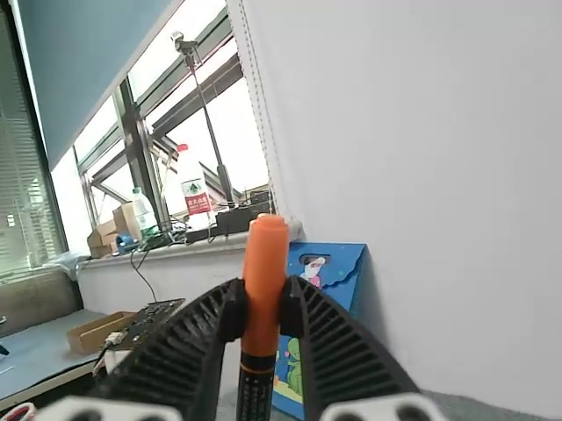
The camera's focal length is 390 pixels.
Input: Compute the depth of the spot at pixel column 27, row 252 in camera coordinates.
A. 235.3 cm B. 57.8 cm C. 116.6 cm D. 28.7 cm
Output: A.
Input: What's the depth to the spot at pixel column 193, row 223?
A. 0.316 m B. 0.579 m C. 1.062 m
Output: C.
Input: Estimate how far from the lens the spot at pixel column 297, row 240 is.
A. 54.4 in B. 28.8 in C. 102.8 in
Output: B.
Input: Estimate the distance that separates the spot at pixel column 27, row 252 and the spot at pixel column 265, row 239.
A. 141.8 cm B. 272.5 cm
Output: B.
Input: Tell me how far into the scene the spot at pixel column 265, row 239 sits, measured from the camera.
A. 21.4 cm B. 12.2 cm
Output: B.
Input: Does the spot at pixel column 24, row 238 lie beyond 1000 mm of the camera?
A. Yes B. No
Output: A.
